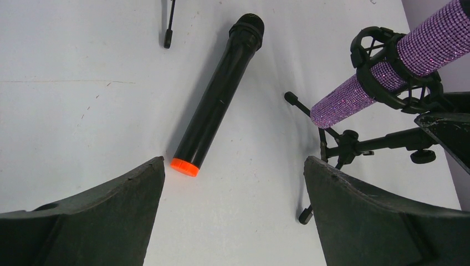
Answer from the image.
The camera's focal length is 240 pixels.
how far ahead of the gripper tips is the black microphone at column 247, row 30 along its axis
Use a full sentence.
Answer:
For the fingertips to be even with the black microphone at column 247, row 30, the arm must advance 23.4 cm.
how far ahead of the gripper tips is the purple glitter microphone at column 434, row 44 along its axis
Use a full sentence.
Answer:
For the fingertips to be even with the purple glitter microphone at column 434, row 44, the arm must advance 9.4 cm.
Is the purple glitter microphone at column 434, row 44 right of the gripper or left of it? Use a full sentence.
Answer:
Measured against the claw, the purple glitter microphone at column 434, row 44 lies right.
